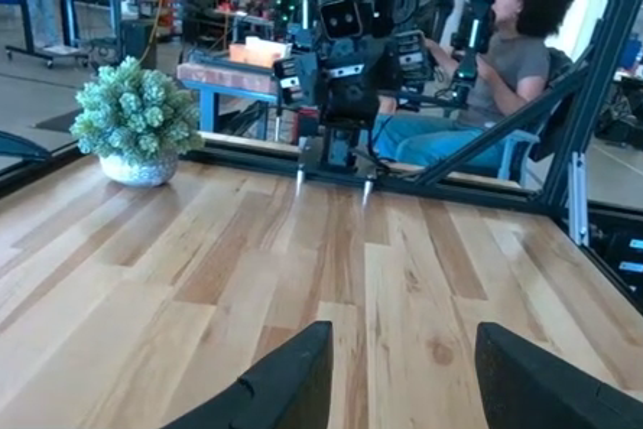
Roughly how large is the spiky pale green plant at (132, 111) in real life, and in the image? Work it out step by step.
Real size ≈ 14.3 cm
Opposite edges: (71, 127), (192, 96)
Apparent size = √((192 - 71)² + (127 - 96)²) = 125 px
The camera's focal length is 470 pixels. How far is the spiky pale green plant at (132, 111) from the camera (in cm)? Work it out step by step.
Distance from the camera = focal length · real size / apparent size = 470 · 14.3 / 125 = 53.8 cm
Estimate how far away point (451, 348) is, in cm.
41.4
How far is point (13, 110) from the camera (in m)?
3.833
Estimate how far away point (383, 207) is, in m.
0.703
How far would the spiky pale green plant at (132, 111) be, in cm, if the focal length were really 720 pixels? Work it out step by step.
Distance from the camera = focal length · real size / apparent size = 720 · 14.3 / 125 = 82.4 cm
